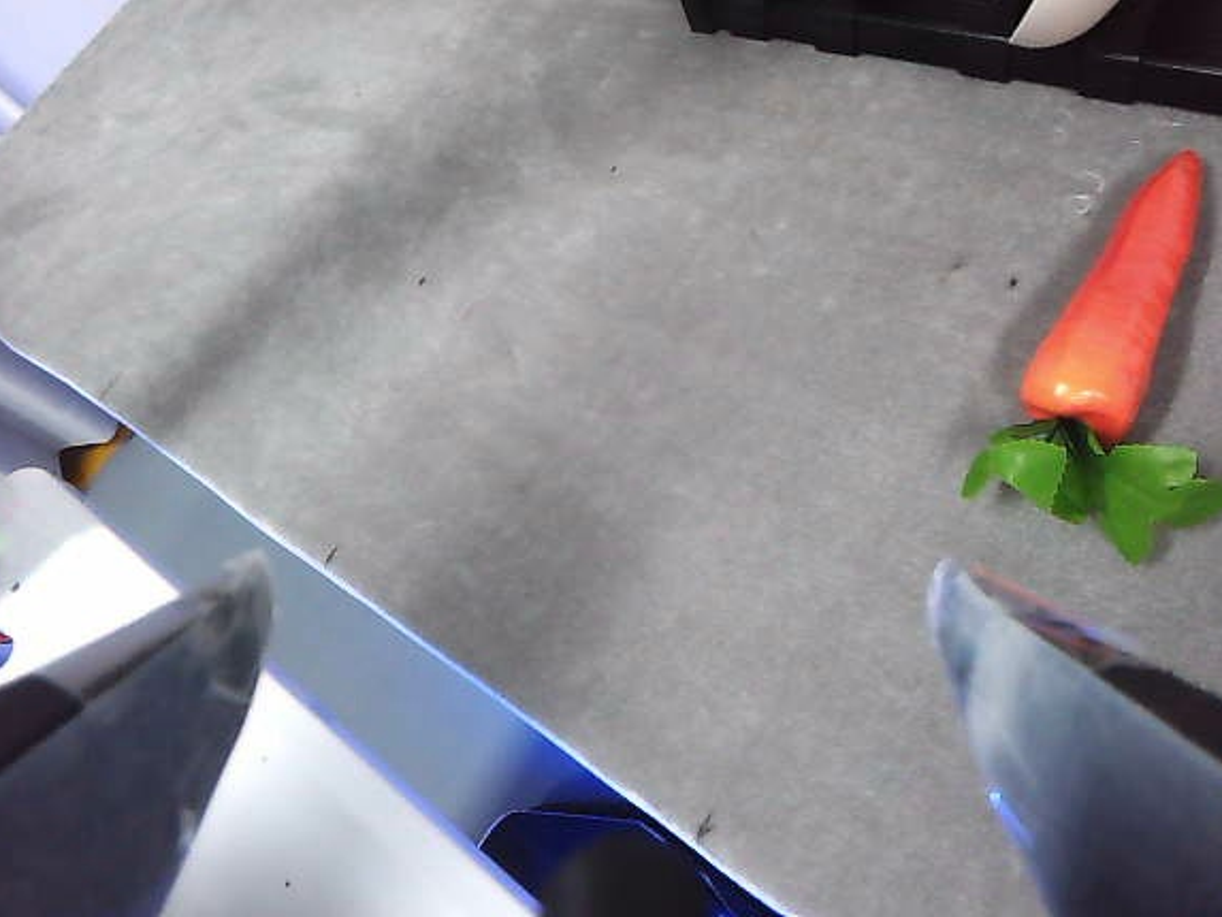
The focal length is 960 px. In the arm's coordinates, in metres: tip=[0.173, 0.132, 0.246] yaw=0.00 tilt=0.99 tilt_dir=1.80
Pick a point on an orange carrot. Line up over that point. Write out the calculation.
Orange carrot: pixel (1088, 374)
Spot straight below the gripper: (828, 854)
Gap right in the picture ≈ 0.111 m
Gap up in the picture ≈ 0.140 m
Picture right, in the arm's axes = (cos(yaw), sin(yaw)) = (cos(0.00), sin(0.00)) = (1.000, 0.000)
Picture up, in the arm's axes = (-sin(yaw), cos(yaw)) = (0.000, 1.000)
Move = gap right × picture right + gap up × picture up = 0.111 × (1.000, 0.000) + 0.140 × (0.000, 1.000) = (0.111, 0.140) m
Goal = tip + move = (0.173, 0.132) + (0.111, 0.140) = (0.284, 0.272) m
Length of the move = √(0.111² + 0.140²) = 0.179 m
Lined up before the move (within 0.02 m)? 0.179 ≥ 0.02, so no
